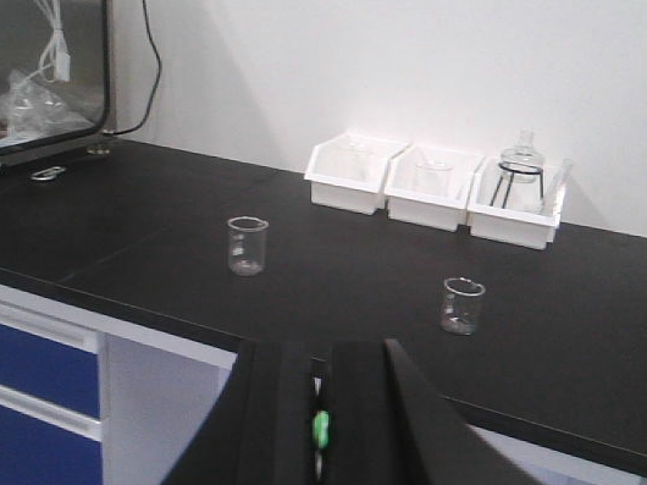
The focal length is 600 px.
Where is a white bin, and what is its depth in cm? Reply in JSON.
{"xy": [425, 198], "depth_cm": 110.7}
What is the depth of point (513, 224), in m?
1.072
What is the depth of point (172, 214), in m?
1.078
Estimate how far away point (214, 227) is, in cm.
103.7
